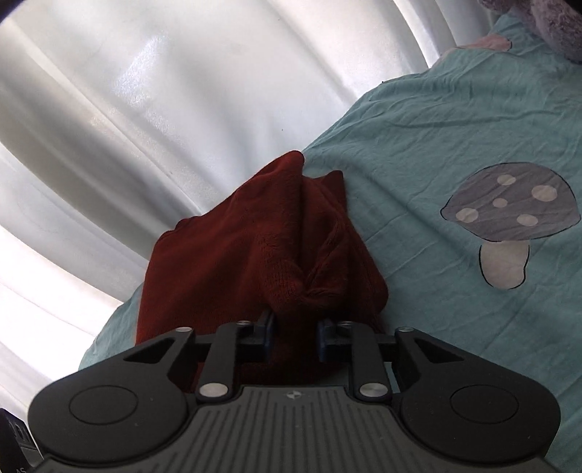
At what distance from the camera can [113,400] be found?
0.05 m

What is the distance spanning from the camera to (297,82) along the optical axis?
40.5cm

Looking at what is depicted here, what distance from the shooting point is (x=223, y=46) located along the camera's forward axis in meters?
0.34

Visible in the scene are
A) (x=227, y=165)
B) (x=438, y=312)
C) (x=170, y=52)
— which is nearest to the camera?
(x=438, y=312)

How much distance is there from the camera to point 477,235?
0.15m

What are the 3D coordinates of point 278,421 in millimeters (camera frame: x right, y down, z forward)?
(-2, 34, 49)

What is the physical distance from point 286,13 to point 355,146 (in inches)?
10.52

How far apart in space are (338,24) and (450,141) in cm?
30.4

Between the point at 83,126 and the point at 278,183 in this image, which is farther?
the point at 83,126

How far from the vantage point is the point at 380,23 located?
1.074 ft

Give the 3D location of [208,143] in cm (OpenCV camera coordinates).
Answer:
(-14.4, -18.8, 45.5)

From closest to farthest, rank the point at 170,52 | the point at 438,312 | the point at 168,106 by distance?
the point at 438,312
the point at 170,52
the point at 168,106

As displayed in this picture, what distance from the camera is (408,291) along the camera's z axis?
16.4cm

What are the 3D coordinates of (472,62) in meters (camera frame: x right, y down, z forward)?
(0.194, -0.200, 0.197)

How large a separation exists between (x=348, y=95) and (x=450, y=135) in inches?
11.27

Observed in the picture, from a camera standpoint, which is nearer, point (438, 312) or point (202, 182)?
point (438, 312)

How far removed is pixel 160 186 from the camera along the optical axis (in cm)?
47.7

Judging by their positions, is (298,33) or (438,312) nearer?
(438,312)

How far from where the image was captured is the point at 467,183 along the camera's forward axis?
0.17 m

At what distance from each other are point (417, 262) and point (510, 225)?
6.9 centimetres

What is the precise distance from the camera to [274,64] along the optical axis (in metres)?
0.38

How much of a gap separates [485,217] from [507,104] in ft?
0.41

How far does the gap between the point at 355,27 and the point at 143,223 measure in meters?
0.52
